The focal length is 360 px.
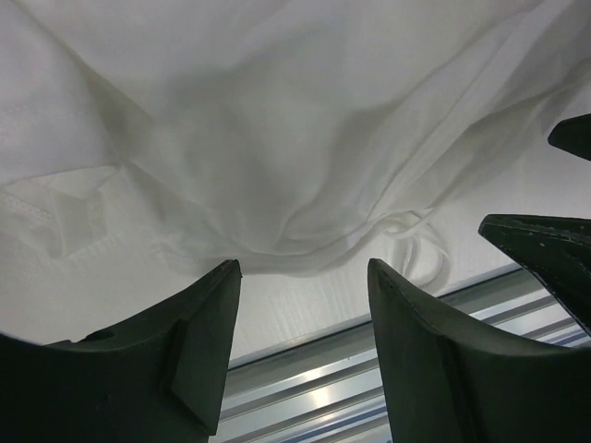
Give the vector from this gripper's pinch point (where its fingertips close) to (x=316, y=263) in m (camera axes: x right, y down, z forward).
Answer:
(0.008, 0.003, 0.041)

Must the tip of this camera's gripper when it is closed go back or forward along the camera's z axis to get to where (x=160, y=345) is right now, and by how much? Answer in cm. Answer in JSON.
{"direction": "back", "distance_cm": 8.0}

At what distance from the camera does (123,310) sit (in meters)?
0.182

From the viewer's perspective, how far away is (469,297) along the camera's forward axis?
0.233 meters

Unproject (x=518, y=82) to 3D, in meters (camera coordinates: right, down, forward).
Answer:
(0.102, -0.065, 0.167)

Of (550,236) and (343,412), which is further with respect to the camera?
(343,412)

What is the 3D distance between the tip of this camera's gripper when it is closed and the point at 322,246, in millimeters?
38

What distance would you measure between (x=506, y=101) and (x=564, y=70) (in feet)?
0.101

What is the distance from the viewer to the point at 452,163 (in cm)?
18.1

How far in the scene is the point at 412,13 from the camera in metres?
0.142

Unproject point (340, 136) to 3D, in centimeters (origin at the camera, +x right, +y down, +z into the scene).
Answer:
(1.8, -3.8, 16.0)

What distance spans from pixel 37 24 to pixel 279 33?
0.269ft

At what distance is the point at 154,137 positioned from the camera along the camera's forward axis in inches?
5.68

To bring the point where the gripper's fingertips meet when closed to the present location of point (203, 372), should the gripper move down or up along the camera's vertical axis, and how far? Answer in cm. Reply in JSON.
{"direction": "down", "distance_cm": 2.2}

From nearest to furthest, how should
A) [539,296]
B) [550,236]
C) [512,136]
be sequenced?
[550,236]
[512,136]
[539,296]

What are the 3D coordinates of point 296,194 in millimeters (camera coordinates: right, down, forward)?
(-2, -13, 169)

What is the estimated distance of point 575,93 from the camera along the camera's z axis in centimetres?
17.9

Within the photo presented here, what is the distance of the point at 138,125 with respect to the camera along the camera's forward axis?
0.142 meters

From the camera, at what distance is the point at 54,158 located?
134mm

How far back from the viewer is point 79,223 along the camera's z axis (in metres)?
0.157

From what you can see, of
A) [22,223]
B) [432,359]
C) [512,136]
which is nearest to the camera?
[432,359]

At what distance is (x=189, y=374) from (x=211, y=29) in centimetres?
11.5

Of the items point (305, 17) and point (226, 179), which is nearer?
point (305, 17)

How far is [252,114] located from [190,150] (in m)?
0.030

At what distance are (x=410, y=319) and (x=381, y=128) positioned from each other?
10.1 cm

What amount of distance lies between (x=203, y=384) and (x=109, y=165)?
0.096m

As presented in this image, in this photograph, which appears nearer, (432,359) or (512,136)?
(432,359)
